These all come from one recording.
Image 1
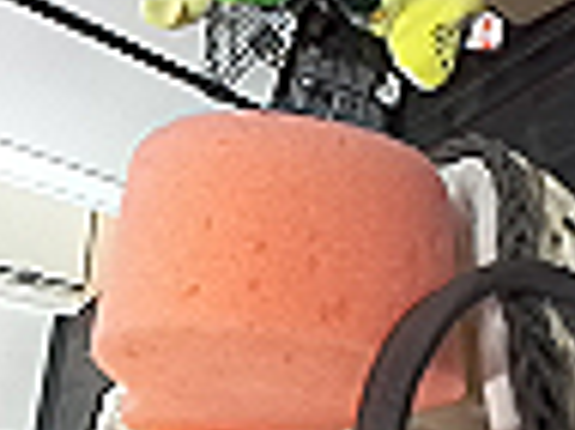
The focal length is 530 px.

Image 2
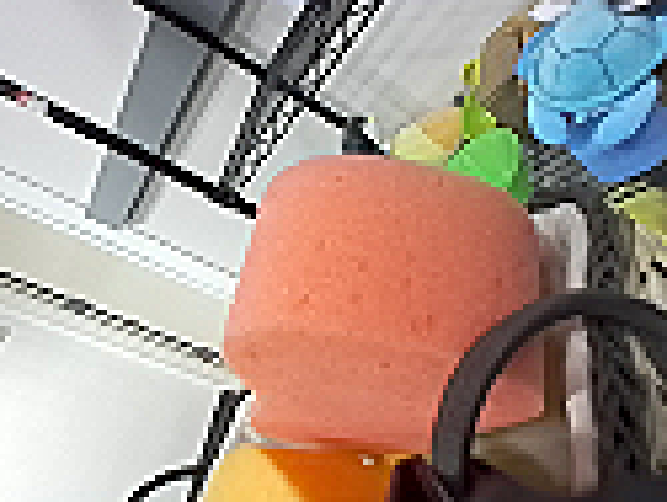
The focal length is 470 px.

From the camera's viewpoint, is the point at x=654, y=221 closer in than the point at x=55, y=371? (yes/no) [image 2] yes
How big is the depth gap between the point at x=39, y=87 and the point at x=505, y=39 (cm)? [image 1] About 51 cm.
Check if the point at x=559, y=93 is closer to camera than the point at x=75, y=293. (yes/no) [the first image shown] yes
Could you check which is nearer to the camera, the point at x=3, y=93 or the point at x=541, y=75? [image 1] The point at x=541, y=75 sits closer.
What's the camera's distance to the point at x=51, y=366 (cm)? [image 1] Depth: 302 cm.
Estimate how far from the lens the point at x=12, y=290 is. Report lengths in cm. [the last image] Its depth is about 260 cm.
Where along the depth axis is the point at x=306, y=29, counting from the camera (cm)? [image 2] Somewhere near 87 cm.
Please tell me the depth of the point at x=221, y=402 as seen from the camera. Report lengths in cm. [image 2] Somewhere near 304 cm.
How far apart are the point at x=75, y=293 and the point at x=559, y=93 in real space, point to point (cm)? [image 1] Best guess: 273 cm.
